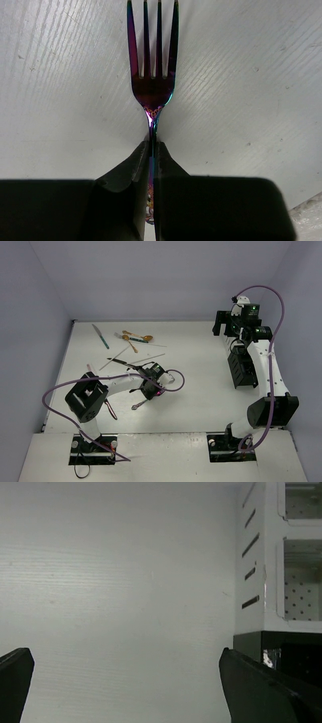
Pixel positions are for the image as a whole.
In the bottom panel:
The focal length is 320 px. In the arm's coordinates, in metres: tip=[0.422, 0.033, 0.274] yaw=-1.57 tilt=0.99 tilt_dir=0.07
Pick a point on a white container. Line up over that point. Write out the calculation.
White container: pixel (252, 532)
Spot straight below the gripper: (150, 654)
Error right in the picture ≈ 0.113 m
Error up in the picture ≈ 0.125 m
Picture right, in the arm's axes = (cos(yaw), sin(yaw)) = (cos(-1.57), sin(-1.57)) = (0.001, -1.000)
Picture up, in the arm's axes = (-sin(yaw), cos(yaw)) = (1.000, 0.001)
Move = error right × picture right + error up × picture up = 0.113 × (0.001, -1.000) + 0.125 × (1.000, 0.001) = (0.125, -0.113) m
Goal = tip + move = (0.422, 0.033) + (0.125, -0.113) = (0.547, -0.080) m
Distance to move = √(0.125² + (-0.113)²) = 0.169 m
Lined up already (within 0.02 m)? 0.169 ≥ 0.02, so no
